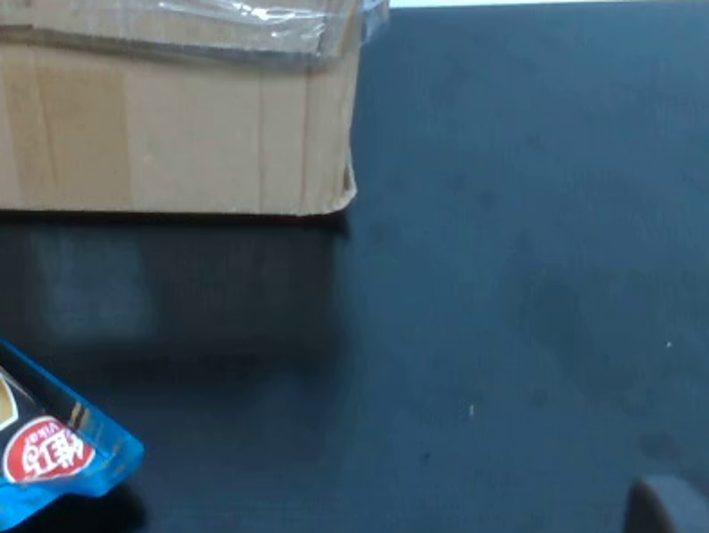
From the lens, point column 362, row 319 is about 478 mm away.
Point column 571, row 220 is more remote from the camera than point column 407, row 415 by 99 mm.
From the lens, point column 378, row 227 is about 525 mm away.
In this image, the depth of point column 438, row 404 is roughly 446 mm.
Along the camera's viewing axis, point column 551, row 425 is 443 mm out.
